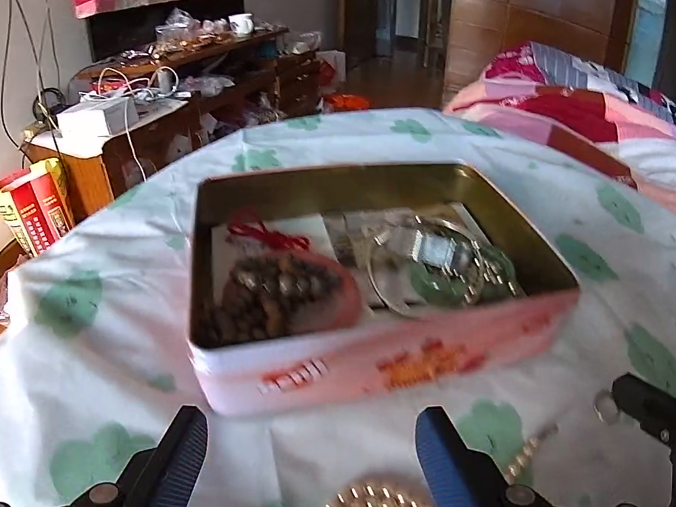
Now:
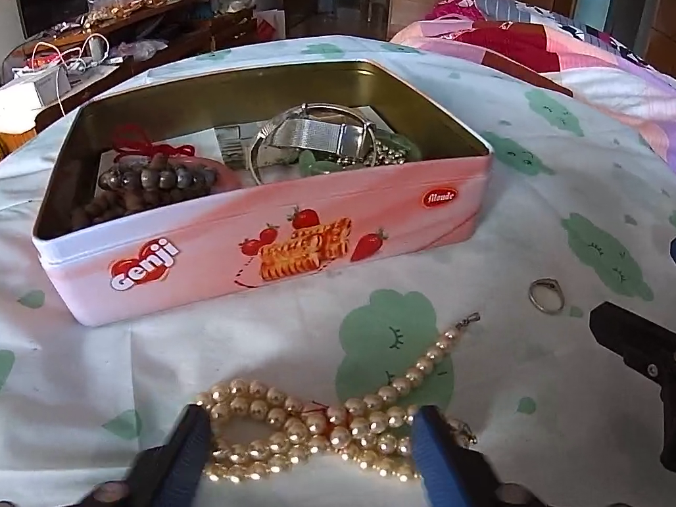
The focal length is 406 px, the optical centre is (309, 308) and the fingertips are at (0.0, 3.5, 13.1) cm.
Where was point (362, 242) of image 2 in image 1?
[470, 361]
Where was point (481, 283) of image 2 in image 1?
[558, 396]
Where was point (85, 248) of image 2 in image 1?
[244, 361]
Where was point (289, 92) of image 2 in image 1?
[392, 188]
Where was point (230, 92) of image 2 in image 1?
[340, 184]
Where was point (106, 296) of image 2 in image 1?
[249, 397]
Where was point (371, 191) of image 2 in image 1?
[486, 325]
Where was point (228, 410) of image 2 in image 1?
[365, 506]
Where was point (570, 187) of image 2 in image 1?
[633, 293]
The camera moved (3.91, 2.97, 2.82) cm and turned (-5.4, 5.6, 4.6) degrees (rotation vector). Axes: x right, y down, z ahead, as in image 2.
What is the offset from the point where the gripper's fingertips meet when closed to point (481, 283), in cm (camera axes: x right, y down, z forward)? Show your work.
Same point in image 1: (558, 396)
Lens distortion: too large to triangulate
Depth ≈ 17.0 cm
Right of the camera ≈ 7.7 cm
Down from the camera ≈ -1.1 cm
Offset = (right, down, depth) - fingertips = (7.7, -1.1, 17.0) - (0.0, 3.5, 13.1) = (7.7, -4.6, 3.9) cm
Between the fingers? no
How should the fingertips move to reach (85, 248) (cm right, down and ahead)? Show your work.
Same point in image 1: (244, 361)
Lens distortion: too large to triangulate
Depth ≈ 12.4 cm
Right of the camera ≈ -7.7 cm
Down from the camera ≈ -2.1 cm
Offset = (right, down, depth) - fingertips = (-7.7, -2.1, 12.4) - (0.0, 3.5, 13.1) = (-7.7, -5.6, -0.7) cm
Between the fingers? no
